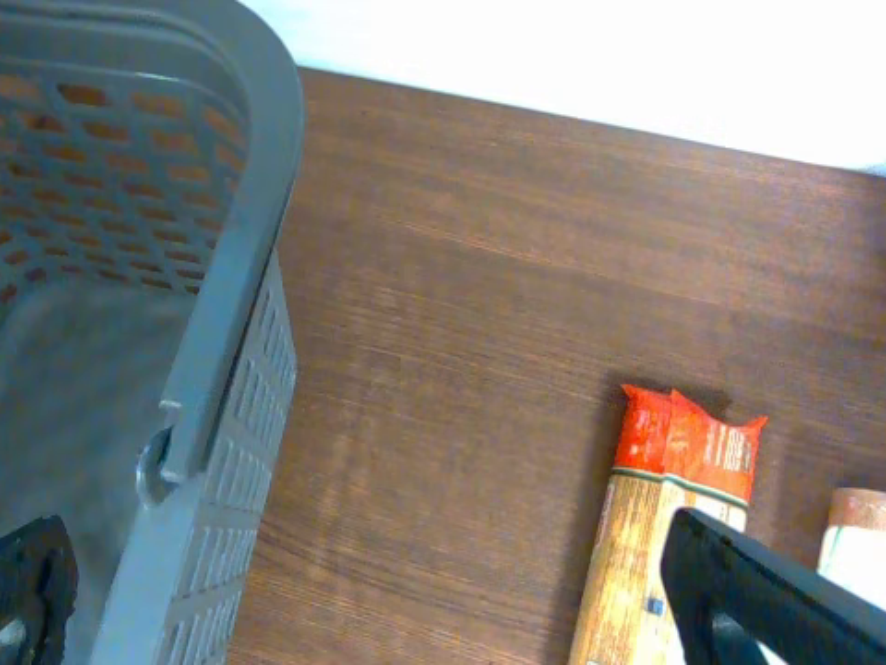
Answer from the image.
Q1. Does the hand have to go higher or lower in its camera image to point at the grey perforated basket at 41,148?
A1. Up.

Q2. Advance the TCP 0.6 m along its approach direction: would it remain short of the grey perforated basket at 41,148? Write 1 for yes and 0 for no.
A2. 0

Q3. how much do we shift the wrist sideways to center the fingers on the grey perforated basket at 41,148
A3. 0.174 m left.

